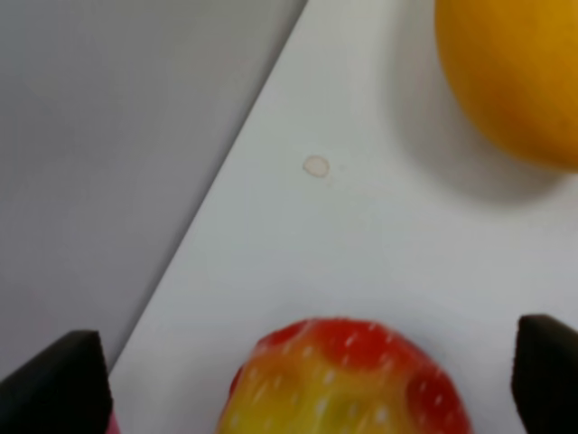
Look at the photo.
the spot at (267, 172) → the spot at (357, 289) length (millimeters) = 53
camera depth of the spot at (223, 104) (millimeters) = 203
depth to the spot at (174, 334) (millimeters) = 194
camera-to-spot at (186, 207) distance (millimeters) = 205
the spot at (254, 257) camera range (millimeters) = 188
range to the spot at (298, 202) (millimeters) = 189
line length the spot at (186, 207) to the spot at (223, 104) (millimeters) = 41
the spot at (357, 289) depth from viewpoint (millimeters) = 176
